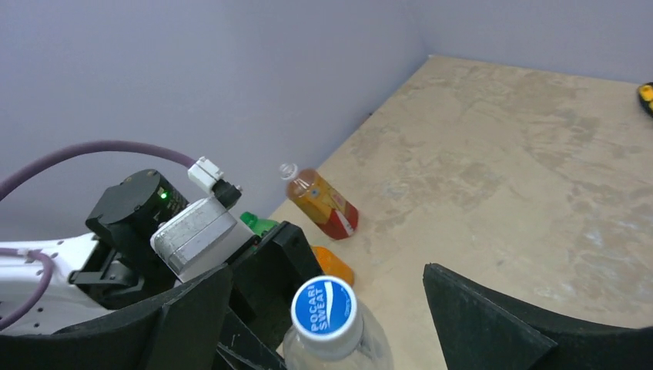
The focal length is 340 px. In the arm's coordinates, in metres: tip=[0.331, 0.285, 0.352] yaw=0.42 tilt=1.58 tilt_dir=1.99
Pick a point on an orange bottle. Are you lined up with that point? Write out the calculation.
Orange bottle: at (318, 200)
Spot straight below the gripper: (334, 277)
Offset right in the picture ≈ -0.156 m
Offset up in the picture ≈ 0.317 m
Picture right, in the arm's axes = (cos(yaw), sin(yaw)) = (cos(0.42), sin(0.42)) = (0.913, 0.408)
Picture up, in the arm's axes = (-sin(yaw), cos(yaw)) = (-0.408, 0.913)
Move = offset right × picture right + offset up × picture up = -0.156 × (0.913, 0.408) + 0.317 × (-0.408, 0.913) = (-0.272, 0.226) m
Goal = tip + move = (0.331, 0.285) + (-0.272, 0.226) = (0.059, 0.511) m
Length of the move = √((-0.272)² + 0.226²) = 0.354 m
Lined up (within 0.02 m)? 0.354 ≥ 0.02, so no
